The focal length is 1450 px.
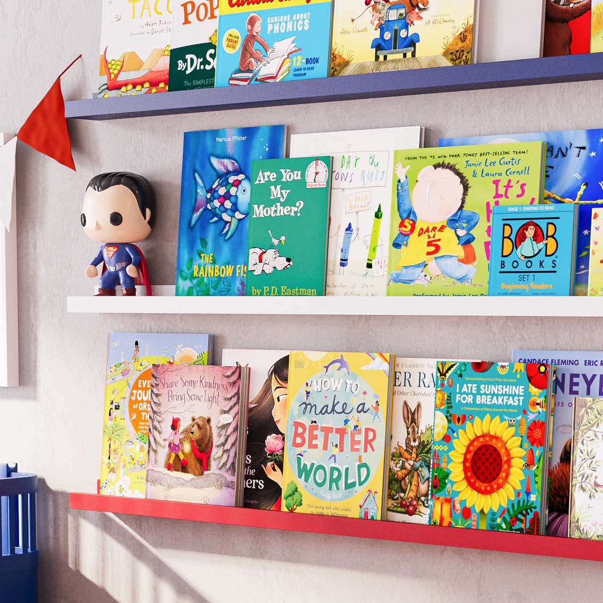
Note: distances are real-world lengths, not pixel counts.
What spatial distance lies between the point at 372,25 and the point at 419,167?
261 millimetres

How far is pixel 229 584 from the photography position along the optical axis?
2756 mm

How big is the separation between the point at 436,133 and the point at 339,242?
0.26m

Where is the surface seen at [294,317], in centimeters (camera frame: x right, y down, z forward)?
(-1, 3, 268)

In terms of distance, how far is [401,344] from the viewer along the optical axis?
2538 millimetres

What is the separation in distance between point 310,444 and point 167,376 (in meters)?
0.37

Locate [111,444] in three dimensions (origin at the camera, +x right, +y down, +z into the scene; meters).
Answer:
(-0.37, 0.28, 2.87)

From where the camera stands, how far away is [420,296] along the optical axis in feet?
7.97

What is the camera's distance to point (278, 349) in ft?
8.85

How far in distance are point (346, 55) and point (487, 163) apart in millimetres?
346

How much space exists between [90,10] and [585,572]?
5.01ft

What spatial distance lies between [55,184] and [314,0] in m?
0.76

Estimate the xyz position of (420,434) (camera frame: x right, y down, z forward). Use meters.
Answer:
(0.20, 0.23, 2.45)

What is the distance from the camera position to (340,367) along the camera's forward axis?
255cm

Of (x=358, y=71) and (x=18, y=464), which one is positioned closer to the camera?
(x=358, y=71)

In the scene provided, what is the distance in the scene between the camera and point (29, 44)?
10.2ft

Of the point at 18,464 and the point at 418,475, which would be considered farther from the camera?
the point at 18,464

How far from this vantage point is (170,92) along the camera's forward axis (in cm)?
278

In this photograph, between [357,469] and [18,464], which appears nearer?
[357,469]

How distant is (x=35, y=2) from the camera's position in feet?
10.2

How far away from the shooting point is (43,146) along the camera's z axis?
9.89 ft
